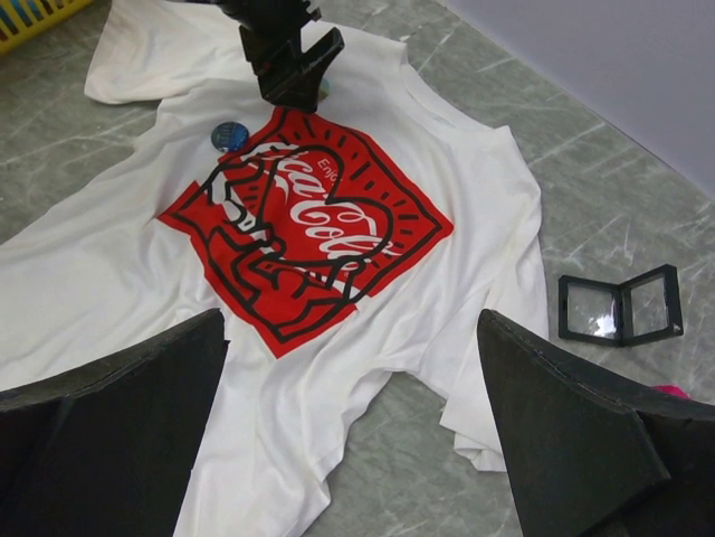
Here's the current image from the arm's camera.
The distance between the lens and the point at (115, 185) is 47.4 centimetres.
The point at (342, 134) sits 51.6 centimetres from the camera.
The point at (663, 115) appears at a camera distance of 52.5 centimetres.
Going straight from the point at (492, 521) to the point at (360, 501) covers 12.3 centimetres.
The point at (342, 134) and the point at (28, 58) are 39.6 centimetres apart.
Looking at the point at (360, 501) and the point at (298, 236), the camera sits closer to the point at (360, 501).
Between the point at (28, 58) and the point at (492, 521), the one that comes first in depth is the point at (492, 521).
